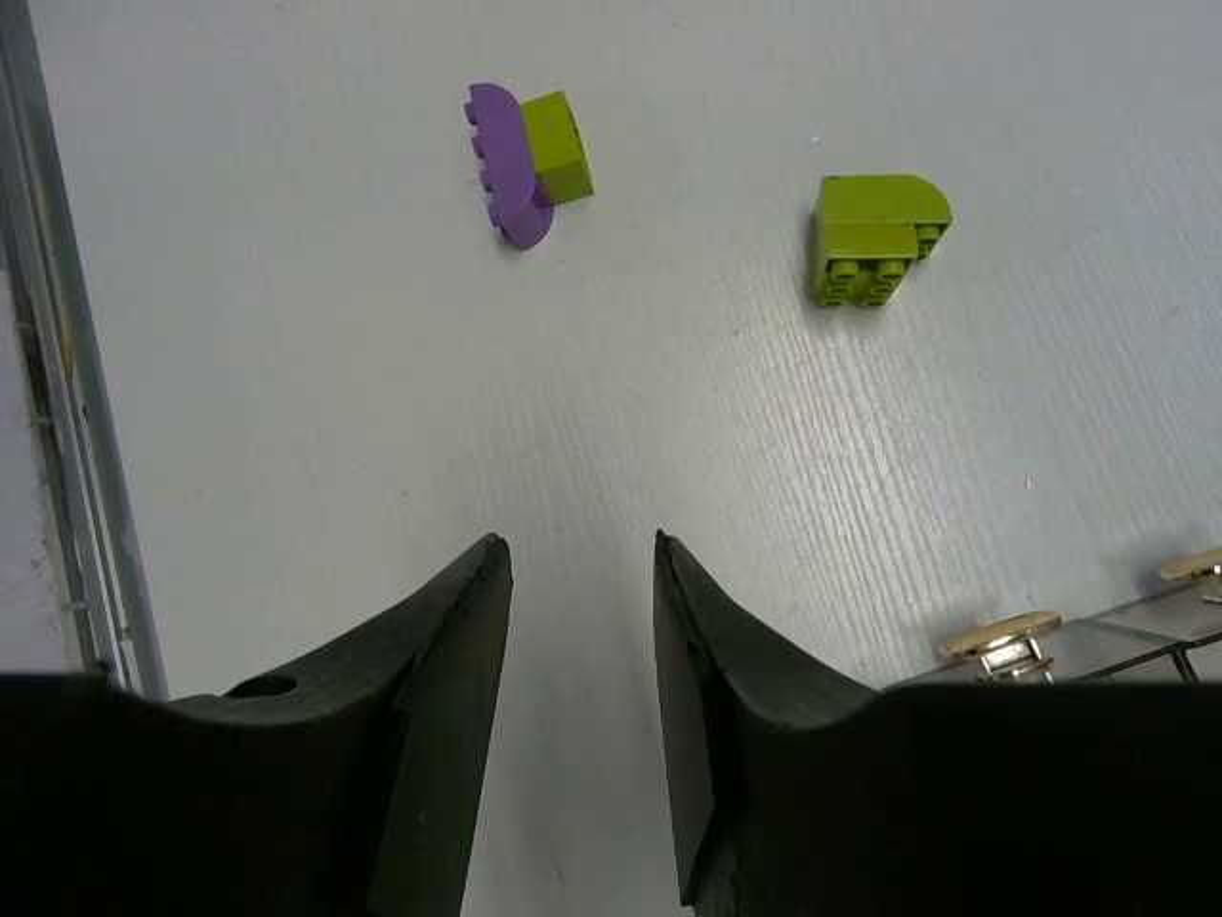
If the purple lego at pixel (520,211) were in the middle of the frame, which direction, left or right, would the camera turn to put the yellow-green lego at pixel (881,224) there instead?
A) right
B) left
A) right
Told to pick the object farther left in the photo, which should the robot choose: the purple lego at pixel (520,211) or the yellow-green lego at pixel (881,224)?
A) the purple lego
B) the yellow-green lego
A) the purple lego
